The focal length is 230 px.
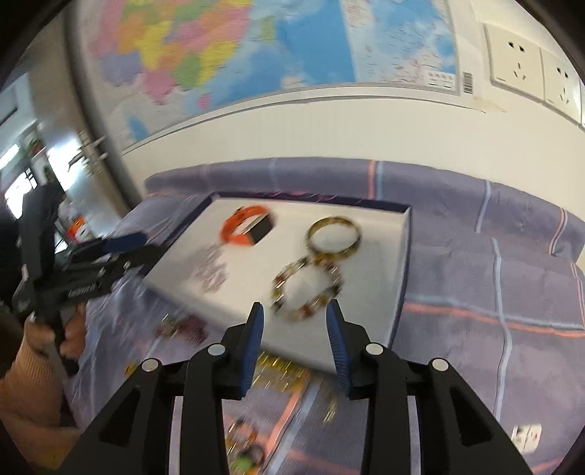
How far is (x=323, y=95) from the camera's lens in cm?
24.9

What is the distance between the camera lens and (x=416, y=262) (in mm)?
205

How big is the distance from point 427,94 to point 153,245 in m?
0.356

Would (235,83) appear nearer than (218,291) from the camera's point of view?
No

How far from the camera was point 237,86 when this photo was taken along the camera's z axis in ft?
0.921

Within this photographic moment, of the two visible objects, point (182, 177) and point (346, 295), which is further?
point (182, 177)

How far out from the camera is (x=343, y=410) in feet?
0.430

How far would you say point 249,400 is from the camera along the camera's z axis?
0.490ft

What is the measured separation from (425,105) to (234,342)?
1.021 feet

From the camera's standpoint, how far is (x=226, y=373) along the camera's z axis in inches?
2.65

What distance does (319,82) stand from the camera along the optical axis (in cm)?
23.6

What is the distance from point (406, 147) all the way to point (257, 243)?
238 mm

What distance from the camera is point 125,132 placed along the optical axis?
478 mm

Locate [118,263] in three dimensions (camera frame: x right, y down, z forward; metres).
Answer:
(-0.155, 0.010, 0.153)

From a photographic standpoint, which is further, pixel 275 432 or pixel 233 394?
pixel 275 432

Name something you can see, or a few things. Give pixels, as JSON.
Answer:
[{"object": "amber bracelet", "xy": [307, 289]}]

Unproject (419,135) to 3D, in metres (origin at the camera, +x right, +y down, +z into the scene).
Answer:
(0.164, -0.154, 0.231)

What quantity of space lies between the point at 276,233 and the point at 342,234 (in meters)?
0.080
